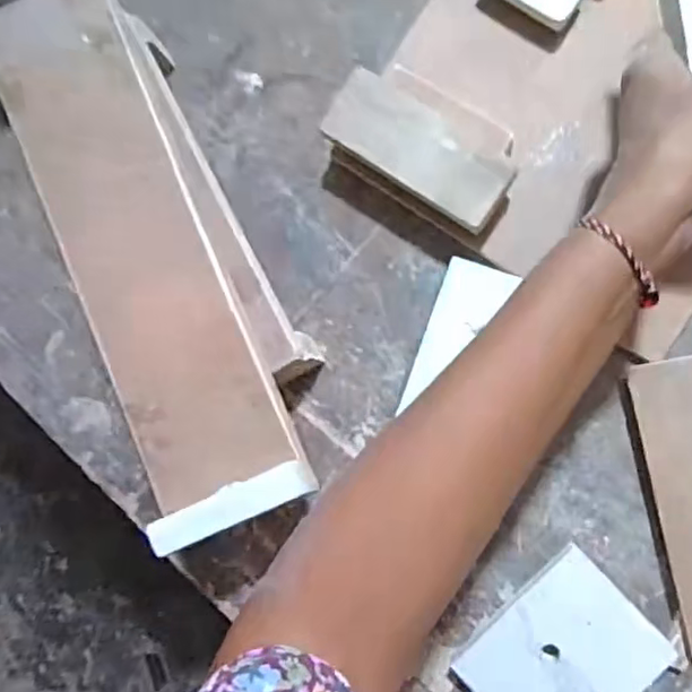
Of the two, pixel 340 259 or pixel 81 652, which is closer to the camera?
pixel 340 259

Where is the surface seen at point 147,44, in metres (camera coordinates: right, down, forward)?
(-0.119, -0.185, 0.444)

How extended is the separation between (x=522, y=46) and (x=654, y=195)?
207 millimetres

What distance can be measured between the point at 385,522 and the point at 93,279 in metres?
0.237

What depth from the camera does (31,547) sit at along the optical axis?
5.208ft

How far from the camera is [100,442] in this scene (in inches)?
18.42

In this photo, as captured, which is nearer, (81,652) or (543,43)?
(543,43)

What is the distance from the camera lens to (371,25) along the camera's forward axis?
0.448m

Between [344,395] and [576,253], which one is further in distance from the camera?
[344,395]

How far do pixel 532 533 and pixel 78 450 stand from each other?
0.993 ft

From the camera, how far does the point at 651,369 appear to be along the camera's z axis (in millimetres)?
370

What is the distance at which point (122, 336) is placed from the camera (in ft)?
1.288

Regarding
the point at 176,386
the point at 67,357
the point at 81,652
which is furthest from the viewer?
the point at 81,652

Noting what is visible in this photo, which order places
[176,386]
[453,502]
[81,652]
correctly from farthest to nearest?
[81,652] → [176,386] → [453,502]

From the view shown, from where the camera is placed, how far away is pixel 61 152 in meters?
0.409

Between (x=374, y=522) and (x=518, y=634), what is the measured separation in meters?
0.185

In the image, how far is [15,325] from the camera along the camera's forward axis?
48.6cm

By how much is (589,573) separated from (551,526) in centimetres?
3.5

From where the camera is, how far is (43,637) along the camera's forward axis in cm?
155.5

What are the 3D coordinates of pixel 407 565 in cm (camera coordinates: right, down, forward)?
(2.4, 8.3, 24.9)

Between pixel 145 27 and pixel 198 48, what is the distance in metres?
0.033

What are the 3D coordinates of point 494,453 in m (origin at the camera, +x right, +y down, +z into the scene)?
(0.059, 0.043, 0.258)

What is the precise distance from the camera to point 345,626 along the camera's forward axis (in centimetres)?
24.1
